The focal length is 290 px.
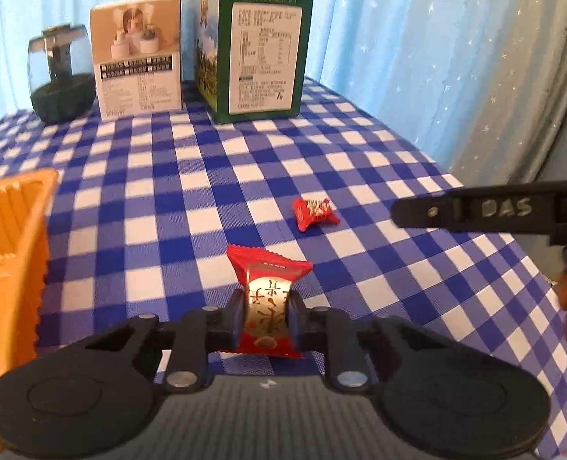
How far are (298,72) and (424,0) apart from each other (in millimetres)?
522

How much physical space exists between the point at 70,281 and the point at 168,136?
8.85 inches

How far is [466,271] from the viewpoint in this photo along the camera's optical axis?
24.4 centimetres

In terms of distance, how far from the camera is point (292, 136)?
36.7 cm

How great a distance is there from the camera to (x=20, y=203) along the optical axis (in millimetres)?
163

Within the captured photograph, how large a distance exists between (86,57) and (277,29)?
0.328 metres

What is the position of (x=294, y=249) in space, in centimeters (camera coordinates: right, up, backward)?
(0.9, -1.6, -23.7)

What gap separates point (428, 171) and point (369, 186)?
0.391 feet

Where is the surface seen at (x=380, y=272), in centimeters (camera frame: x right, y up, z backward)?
(8.1, -3.5, -23.2)

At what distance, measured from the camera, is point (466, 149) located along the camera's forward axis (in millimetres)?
929

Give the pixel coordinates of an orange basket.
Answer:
(6,232)

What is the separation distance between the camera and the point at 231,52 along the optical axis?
30.5cm

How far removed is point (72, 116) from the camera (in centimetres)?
35.8

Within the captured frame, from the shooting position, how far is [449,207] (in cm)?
11.6

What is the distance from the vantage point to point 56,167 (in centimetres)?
27.0

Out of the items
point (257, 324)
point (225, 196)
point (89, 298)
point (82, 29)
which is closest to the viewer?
point (257, 324)

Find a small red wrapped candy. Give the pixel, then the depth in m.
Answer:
(314, 213), 0.253 m

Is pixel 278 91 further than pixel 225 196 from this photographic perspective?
Yes

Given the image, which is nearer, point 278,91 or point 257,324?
point 257,324
